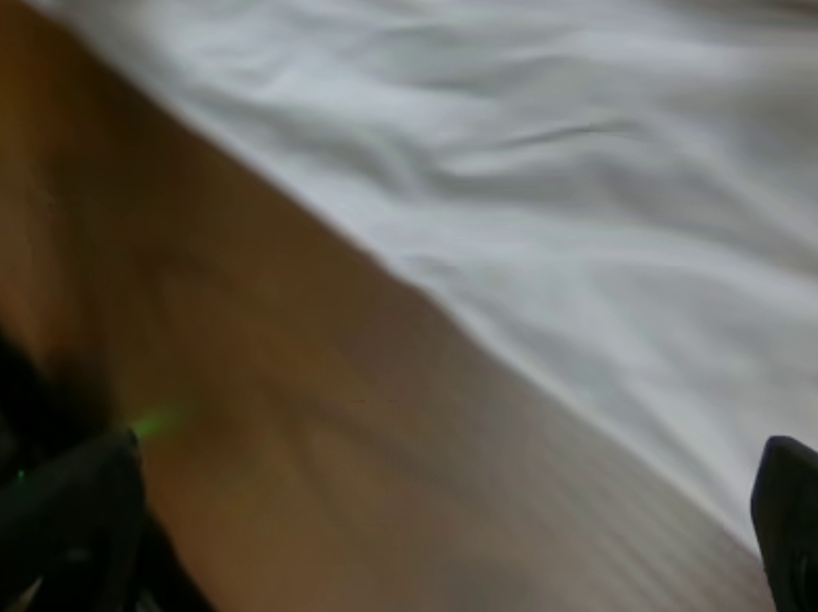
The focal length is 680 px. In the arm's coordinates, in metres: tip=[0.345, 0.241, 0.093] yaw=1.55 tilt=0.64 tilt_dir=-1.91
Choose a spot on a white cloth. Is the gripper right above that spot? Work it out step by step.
White cloth: at (695, 105)
Where the gripper would land: (671, 305)
Gap right in the picture ~ 0.004 m
Gap up in the picture ~ 0.049 m
Picture right, in the arm's axes = (cos(yaw), sin(yaw)) = (cos(1.55), sin(1.55)) = (0.021, 1.000)
Picture up, in the arm's axes = (-sin(yaw), cos(yaw)) = (-1.000, 0.021)
Move = gap right * picture right + gap up * picture up = 0.004 * (0.021, 1.000) + 0.049 * (-1.000, 0.021) = (-0.049, 0.005) m
New position = tip + move = (0.345, 0.241) + (-0.049, 0.005) = (0.296, 0.246) m
Distance to move = sqrt((-0.049)**2 + 0.005**2) = 0.049 m
Lined up (within 0.02 m)? 0.049 >= 0.02, so no
